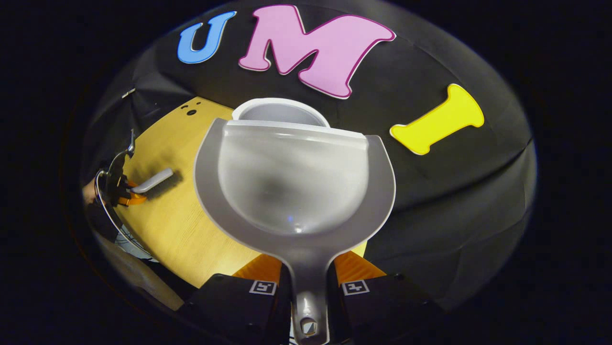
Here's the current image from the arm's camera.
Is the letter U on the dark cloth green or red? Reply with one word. Blue
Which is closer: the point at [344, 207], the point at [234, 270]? point at [344, 207]
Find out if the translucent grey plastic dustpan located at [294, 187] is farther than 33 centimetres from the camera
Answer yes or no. No
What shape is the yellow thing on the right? A capital letter I
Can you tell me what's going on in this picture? A gripper with orange fingers holds a grey dustpan by its handle above a wooden board and a black cloth, with large colourful letters lying beyond it.
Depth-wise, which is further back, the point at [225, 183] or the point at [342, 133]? point at [342, 133]
